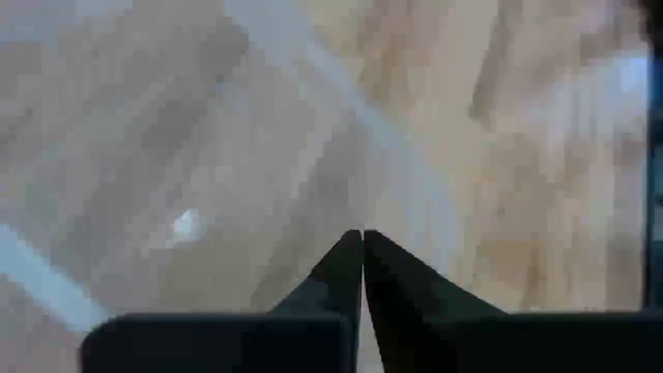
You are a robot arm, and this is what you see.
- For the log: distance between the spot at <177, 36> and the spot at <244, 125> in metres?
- ~0.073 m
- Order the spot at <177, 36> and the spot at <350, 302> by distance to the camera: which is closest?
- the spot at <350, 302>
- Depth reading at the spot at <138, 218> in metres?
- ~0.174 m
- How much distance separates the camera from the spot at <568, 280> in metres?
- ~0.294 m
